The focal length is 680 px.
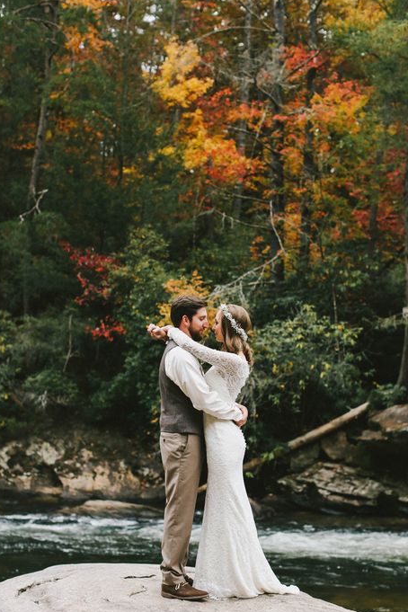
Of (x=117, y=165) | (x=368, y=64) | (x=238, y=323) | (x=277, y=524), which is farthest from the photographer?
(x=117, y=165)

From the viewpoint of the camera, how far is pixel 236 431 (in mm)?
4686

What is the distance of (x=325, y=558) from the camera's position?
9469 mm

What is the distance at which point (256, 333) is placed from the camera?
13.0m

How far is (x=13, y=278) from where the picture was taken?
1652cm

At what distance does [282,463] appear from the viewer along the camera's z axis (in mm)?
13386

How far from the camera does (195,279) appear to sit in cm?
1431

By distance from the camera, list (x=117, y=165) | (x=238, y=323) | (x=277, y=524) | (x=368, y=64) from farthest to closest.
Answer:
(x=117, y=165)
(x=368, y=64)
(x=277, y=524)
(x=238, y=323)

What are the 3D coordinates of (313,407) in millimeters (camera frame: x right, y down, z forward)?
(2266, 2108, 14088)

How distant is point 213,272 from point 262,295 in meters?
2.08

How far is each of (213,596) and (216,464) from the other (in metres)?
0.87

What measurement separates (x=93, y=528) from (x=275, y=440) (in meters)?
3.87

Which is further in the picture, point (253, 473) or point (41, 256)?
point (41, 256)

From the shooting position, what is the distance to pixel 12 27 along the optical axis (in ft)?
55.9

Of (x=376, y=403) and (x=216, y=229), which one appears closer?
(x=376, y=403)

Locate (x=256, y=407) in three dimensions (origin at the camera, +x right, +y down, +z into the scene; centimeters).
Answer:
(107, 206, 1376)

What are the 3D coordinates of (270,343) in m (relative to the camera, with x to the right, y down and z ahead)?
(1.26, 0.71, 12.76)

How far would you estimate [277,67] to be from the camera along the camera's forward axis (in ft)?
50.1

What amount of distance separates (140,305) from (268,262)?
112 inches

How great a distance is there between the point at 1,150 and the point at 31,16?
3.61 m

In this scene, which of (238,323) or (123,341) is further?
(123,341)

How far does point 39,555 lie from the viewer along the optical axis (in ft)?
31.1

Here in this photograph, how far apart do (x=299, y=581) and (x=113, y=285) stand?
8444 millimetres
